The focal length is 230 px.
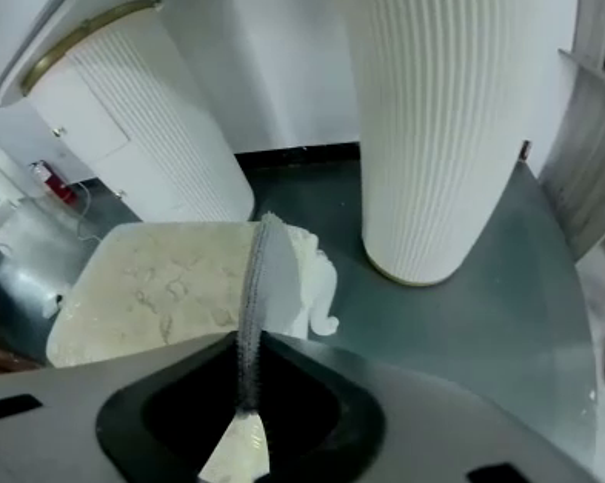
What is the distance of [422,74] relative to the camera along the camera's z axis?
8.77 inches

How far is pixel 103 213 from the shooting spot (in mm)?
1128

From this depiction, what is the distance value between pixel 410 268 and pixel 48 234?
2308 millimetres

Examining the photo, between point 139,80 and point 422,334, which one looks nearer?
point 139,80

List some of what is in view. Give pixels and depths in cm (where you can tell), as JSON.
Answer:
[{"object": "cloth", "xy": [307, 274]}, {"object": "seat", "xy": [162, 289], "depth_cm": 21.9}]

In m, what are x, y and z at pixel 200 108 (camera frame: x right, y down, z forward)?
(-0.265, -0.363, 0.522)

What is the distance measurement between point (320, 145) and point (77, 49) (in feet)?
2.743

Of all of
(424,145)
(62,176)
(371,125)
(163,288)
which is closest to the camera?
(163,288)

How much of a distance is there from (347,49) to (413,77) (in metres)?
0.511

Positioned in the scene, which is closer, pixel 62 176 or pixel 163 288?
pixel 163 288

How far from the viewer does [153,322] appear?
0.199 m

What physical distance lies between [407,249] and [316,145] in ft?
1.932

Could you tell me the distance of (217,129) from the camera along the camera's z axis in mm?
621

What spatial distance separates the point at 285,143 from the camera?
0.903 m

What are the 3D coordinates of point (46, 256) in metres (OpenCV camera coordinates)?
(-1.733, 0.164, 1.010)

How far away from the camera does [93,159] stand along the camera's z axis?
1.274 ft

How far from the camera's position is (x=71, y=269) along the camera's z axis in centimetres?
89.5

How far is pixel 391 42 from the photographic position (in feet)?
0.697
